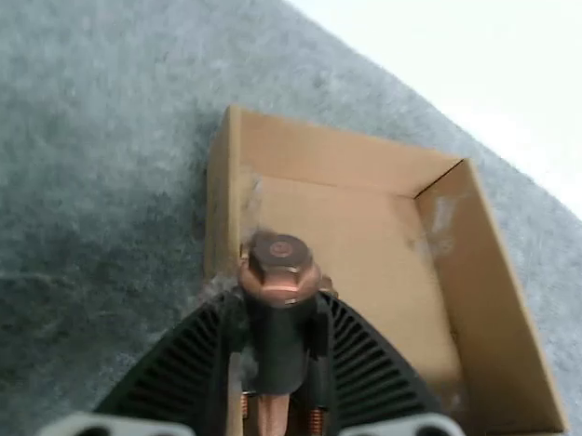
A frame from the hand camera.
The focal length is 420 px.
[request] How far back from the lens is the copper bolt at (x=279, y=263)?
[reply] 9.5 cm.
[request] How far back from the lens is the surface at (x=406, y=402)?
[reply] 8.2 cm.
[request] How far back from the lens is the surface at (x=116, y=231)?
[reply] 20.2 cm.
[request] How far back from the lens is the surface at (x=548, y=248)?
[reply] 33.0 cm.
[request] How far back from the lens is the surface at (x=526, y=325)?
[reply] 20.3 cm.
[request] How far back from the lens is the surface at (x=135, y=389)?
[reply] 8.1 cm.
